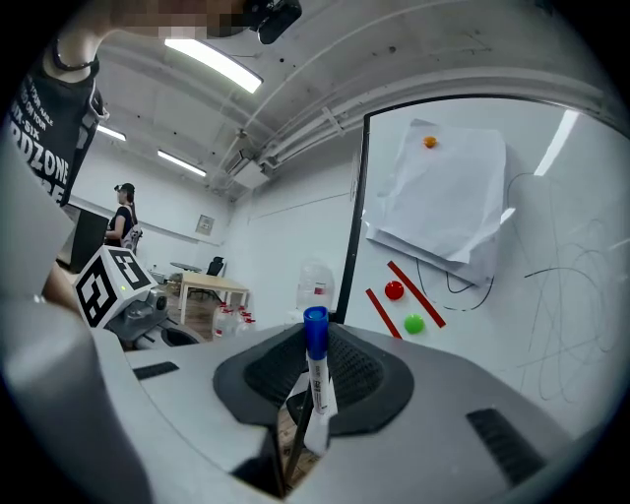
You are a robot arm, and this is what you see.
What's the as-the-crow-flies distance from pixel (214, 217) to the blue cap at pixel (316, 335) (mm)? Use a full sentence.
The straight-line distance between pixel (214, 217) and the blue cap at pixel (316, 335) is 5023 mm.
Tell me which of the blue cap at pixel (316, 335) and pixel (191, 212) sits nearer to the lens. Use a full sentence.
Checking the blue cap at pixel (316, 335) against pixel (191, 212), the one with less depth is the blue cap at pixel (316, 335).
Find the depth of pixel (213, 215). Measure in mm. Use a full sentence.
From where the picture was taken, pixel (213, 215) is about 3873 mm away.
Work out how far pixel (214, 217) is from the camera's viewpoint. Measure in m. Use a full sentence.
Relative to the camera, pixel (214, 217) sits at a depth of 3.887 m.
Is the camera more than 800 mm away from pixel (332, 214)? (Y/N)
Y
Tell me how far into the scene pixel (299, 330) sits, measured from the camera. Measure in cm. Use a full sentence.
The camera sees pixel (299, 330) at a depth of 10.0 cm.
